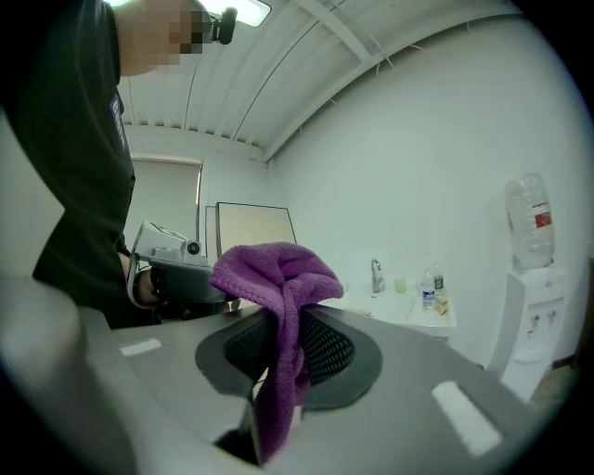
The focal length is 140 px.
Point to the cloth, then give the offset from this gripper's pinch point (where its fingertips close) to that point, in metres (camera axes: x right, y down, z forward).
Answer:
(279,288), offset (-0.005, -0.014, -0.010)

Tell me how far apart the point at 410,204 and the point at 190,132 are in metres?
2.704

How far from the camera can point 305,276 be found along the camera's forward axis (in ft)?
0.338

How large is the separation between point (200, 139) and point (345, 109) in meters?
1.955

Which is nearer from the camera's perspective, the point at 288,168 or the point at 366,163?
the point at 366,163

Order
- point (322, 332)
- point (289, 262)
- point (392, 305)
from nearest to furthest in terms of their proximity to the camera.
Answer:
point (322, 332)
point (289, 262)
point (392, 305)

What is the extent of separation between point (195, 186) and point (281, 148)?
1439mm

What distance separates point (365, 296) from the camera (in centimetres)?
100.7

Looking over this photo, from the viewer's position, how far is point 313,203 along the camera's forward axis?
5.235ft

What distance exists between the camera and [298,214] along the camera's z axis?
1788 mm

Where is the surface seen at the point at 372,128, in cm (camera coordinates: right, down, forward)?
(69.9, -97.8, 101.4)

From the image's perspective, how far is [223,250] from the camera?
1.274 m

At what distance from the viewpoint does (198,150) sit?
1.586 m

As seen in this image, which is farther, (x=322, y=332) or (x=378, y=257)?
(x=378, y=257)

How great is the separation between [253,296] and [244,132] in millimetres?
2398

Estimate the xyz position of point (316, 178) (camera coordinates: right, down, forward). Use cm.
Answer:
(23.6, -65.0, 154.6)

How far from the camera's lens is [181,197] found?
5.004 feet

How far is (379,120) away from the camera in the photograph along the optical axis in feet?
3.126
